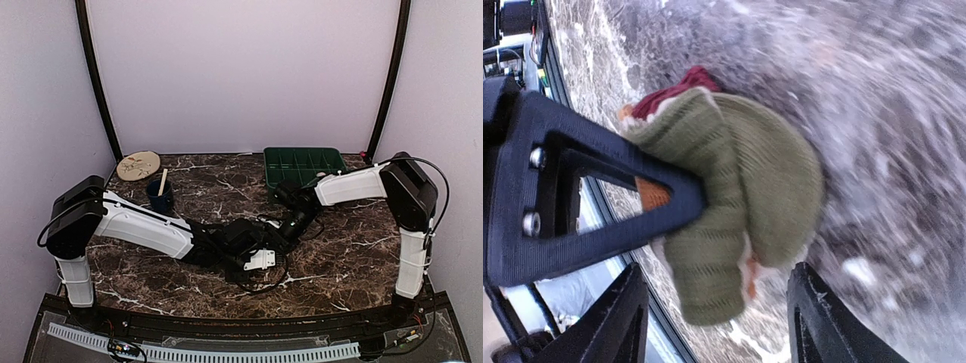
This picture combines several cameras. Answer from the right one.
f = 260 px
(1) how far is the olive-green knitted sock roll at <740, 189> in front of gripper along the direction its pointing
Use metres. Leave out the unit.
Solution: 0.022
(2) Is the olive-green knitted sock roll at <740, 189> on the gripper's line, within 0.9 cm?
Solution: no
